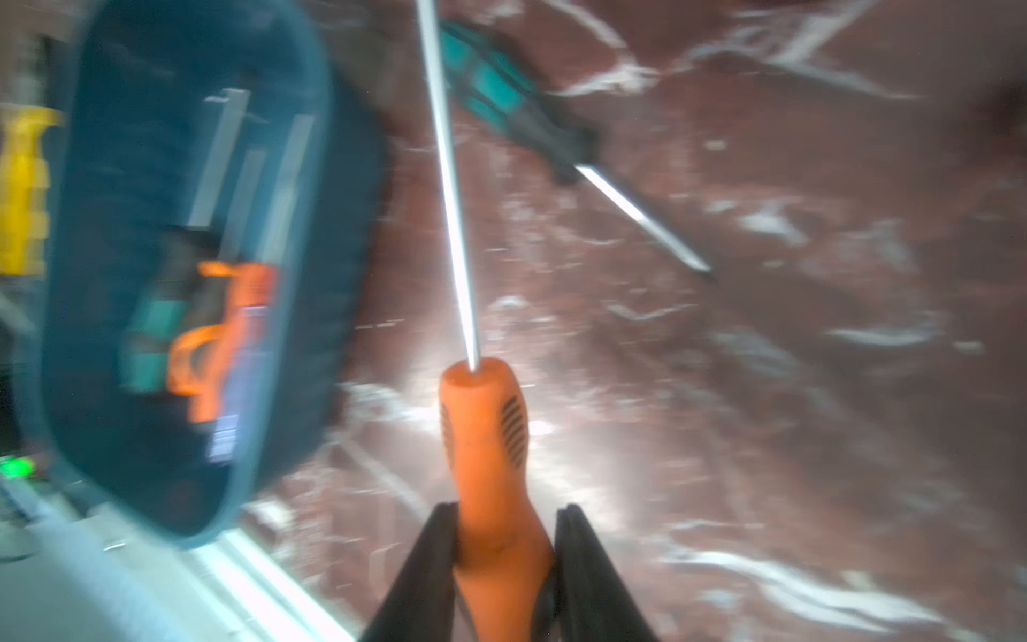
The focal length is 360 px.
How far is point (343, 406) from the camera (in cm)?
22.4
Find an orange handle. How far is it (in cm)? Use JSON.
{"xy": [251, 286], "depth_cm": 21.1}
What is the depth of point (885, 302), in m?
0.150
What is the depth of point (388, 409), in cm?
21.5
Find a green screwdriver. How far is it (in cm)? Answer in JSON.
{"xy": [493, 90], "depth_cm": 16.7}
